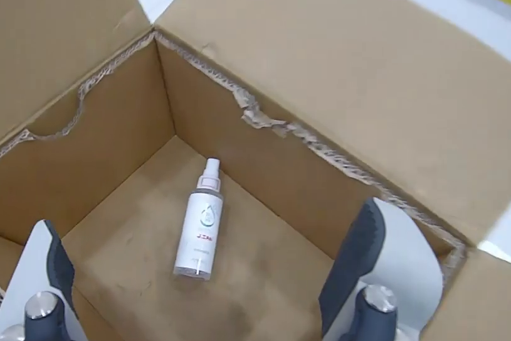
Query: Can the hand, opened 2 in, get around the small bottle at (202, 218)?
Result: Yes.
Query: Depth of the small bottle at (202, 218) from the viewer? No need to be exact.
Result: 31 cm.
